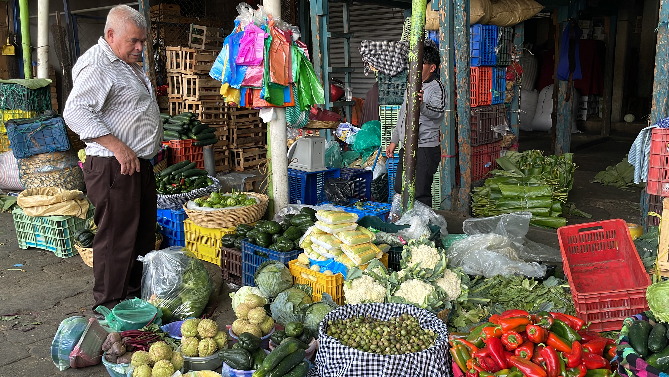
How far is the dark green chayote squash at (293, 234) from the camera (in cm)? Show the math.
Edge pixels: (287, 238), (299, 228)
True size: about 12.6 cm
Apparent size = sqrt((299 - 287)^2 + (238 - 228)^2) = 16 px
Focal length: about 520 px
Depth = focal length * true size / apparent size = 520 * 12.6 / 16 = 409.5 cm
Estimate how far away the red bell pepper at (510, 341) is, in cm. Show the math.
Edge pixels: (503, 345), (519, 334)
True size: about 10.5 cm
Apparent size = sqrt((519 - 503)^2 + (345 - 334)^2) = 19 px
Depth = focal length * true size / apparent size = 520 * 10.5 / 19 = 287.4 cm
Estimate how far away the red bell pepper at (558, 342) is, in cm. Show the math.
Edge pixels: (547, 336), (571, 350)
True size: about 14.6 cm
Apparent size = sqrt((571 - 547)^2 + (350 - 336)^2) = 28 px
Depth = focal length * true size / apparent size = 520 * 14.6 / 28 = 271.1 cm
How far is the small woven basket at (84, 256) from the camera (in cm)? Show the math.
Edge pixels: (76, 243), (91, 267)
True size: about 27.4 cm
Apparent size = sqrt((91 - 76)^2 + (267 - 243)^2) = 28 px
Depth = focal length * true size / apparent size = 520 * 27.4 / 28 = 508.9 cm
